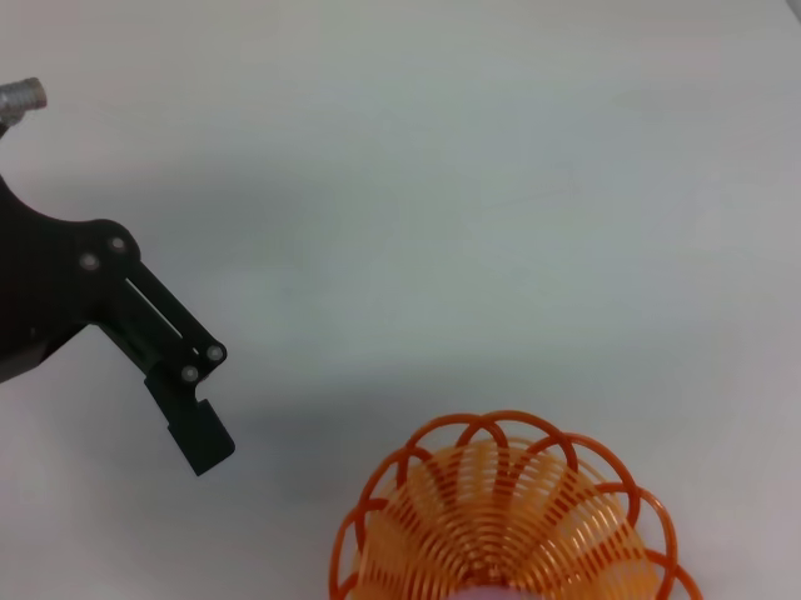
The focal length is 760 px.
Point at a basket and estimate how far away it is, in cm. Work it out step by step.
Position in the image: (501, 513)
Edges: (356, 505), (662, 505)
Size in the image = 662 - 356 = 306 px
Actual size: about 11.2 cm
Depth = focal length * actual size / size in the image = 760 * 11.2 / 306 = 27.8 cm
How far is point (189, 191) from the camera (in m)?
0.39
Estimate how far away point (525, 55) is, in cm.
45.6
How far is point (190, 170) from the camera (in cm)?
39.2
